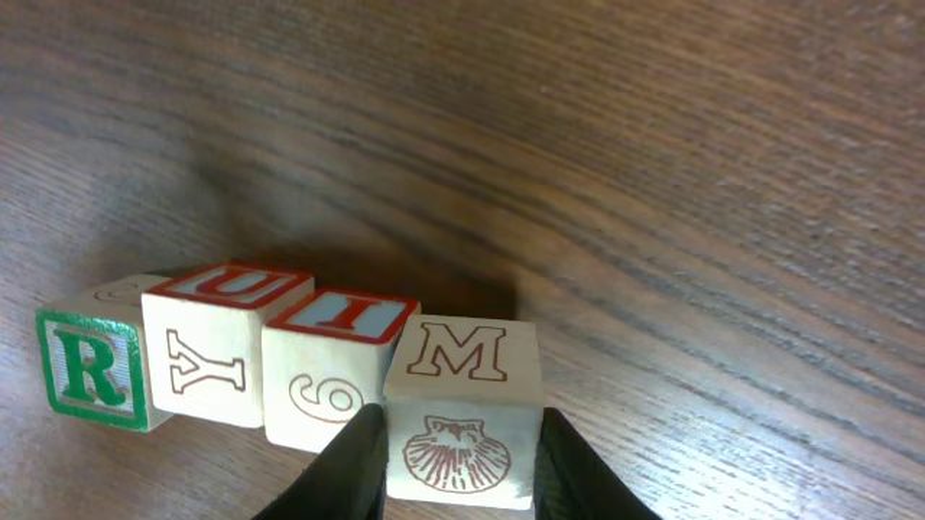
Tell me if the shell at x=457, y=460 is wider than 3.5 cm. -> no
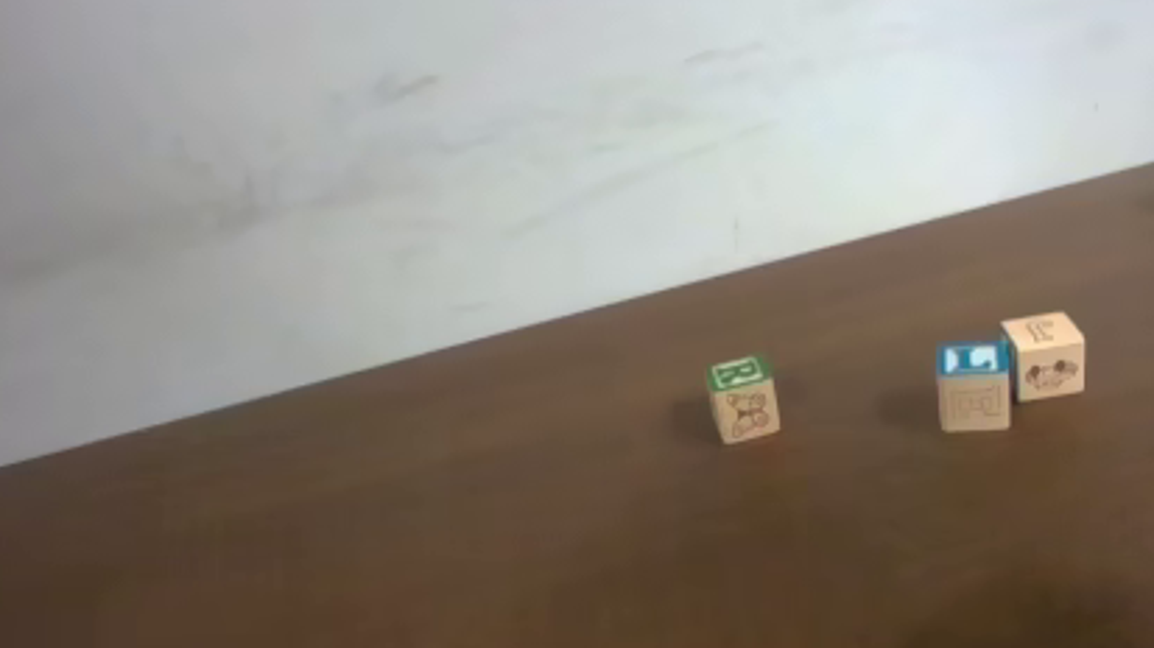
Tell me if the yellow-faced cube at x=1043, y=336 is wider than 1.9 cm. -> yes
